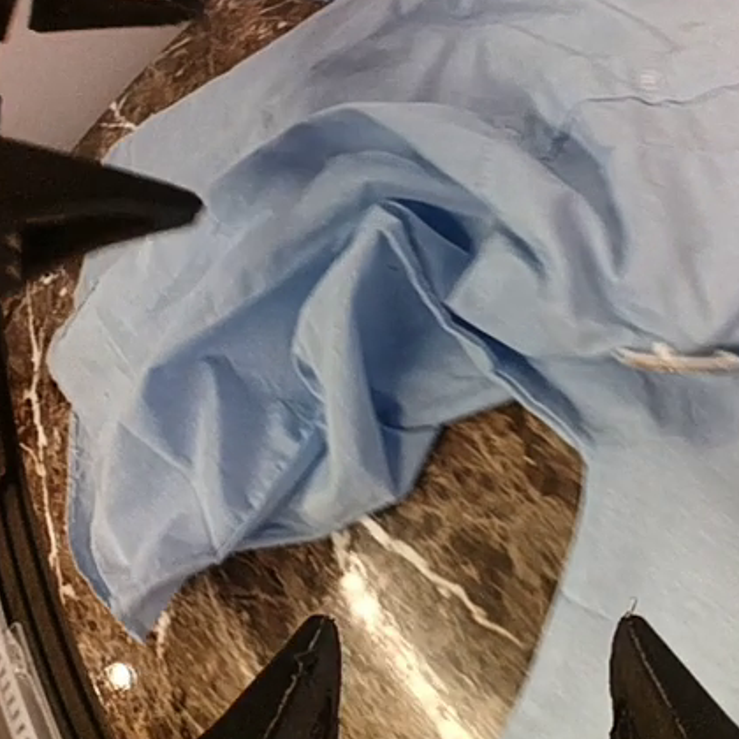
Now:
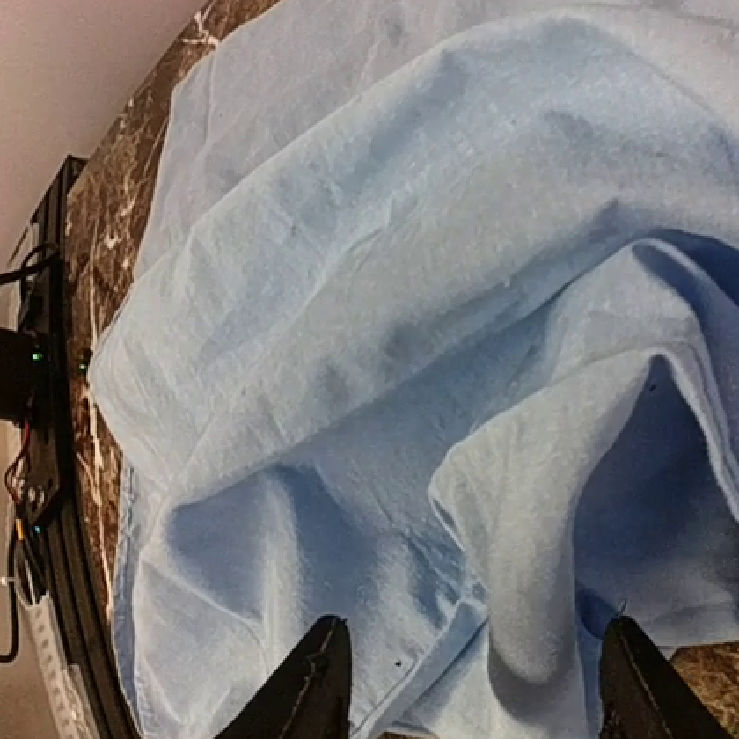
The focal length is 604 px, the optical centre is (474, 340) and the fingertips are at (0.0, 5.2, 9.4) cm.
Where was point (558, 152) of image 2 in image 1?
[346, 167]
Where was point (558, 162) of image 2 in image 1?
[345, 171]
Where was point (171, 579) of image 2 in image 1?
[135, 435]
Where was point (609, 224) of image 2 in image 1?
[367, 193]
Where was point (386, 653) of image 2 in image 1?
[270, 463]
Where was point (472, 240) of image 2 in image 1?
[310, 208]
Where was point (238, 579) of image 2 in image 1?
[179, 436]
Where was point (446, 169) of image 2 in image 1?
[298, 183]
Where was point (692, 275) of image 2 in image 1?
[403, 211]
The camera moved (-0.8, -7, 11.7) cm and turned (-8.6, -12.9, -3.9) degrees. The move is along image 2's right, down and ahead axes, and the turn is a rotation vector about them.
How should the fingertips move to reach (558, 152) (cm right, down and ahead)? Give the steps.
Match in image 1: (346, 167)
Lens distortion: too large to triangulate
Depth by eye: about 10.0 cm
Right of the camera: about 1.4 cm
Down from the camera: about -3.3 cm
From the fingertips = (right, down, depth) - fingertips = (1.4, -3.3, 10.0) - (0.0, 5.2, 9.4) = (1.4, -8.5, 0.6) cm
Between the fingers? no
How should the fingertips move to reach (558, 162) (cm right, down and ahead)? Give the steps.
Match in image 1: (345, 171)
Lens distortion: too large to triangulate
Depth by eye: about 9.9 cm
Right of the camera = (x - centre x) * depth / focal length = (558 - 474) * 9.9 / 604 = 1.4 cm
Down from the camera = (y - centre y) * depth / focal length = (162 - 340) * 9.9 / 604 = -2.9 cm
From the fingertips = (right, down, depth) - fingertips = (1.4, -2.9, 9.9) - (0.0, 5.2, 9.4) = (1.4, -8.1, 0.5) cm
Between the fingers? no
